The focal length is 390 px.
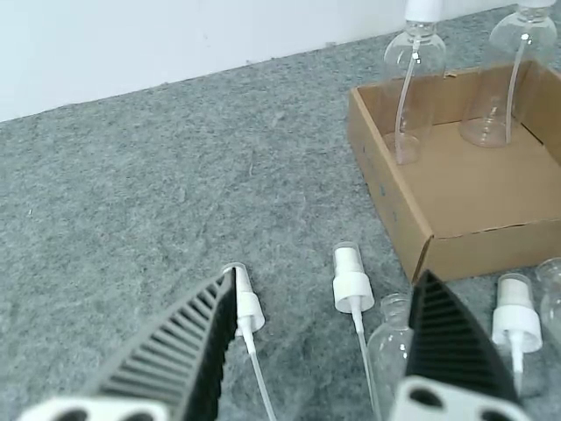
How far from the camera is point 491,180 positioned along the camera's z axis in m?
0.336

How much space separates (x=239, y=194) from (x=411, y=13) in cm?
19.4

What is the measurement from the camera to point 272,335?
263mm

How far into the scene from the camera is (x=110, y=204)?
36.5 cm

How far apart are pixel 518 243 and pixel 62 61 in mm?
529

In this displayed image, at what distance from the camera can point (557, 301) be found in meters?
0.234

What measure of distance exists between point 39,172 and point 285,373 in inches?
13.06

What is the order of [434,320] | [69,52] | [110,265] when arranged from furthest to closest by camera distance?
[69,52]
[110,265]
[434,320]

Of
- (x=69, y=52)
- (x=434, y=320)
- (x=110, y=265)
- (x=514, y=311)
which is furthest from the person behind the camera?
(x=69, y=52)

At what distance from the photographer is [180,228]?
1.106ft

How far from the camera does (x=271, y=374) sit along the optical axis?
0.811ft

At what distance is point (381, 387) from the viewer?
0.220 m

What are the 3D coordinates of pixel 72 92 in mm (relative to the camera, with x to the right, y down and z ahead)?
(-270, -158, 516)

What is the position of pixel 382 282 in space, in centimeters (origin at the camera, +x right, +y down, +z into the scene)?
(7.3, 4.9, 28.1)

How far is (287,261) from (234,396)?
0.335ft

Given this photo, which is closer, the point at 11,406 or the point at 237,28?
the point at 11,406

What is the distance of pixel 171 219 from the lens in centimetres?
34.5

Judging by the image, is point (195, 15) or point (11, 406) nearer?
point (11, 406)

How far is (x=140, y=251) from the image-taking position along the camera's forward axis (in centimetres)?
32.5

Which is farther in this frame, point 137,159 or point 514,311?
point 137,159

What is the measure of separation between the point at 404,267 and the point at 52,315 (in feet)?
0.847

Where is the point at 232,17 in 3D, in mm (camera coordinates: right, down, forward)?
(-60, -251, 506)

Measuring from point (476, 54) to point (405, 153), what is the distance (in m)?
0.227
